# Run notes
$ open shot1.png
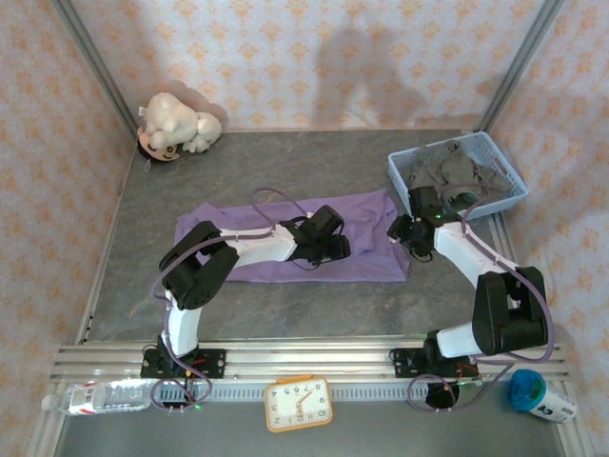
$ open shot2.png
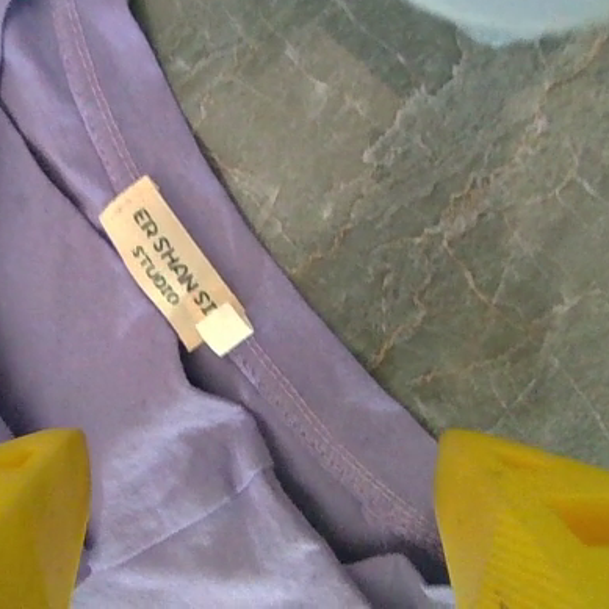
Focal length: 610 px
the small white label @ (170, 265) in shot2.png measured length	4 cm
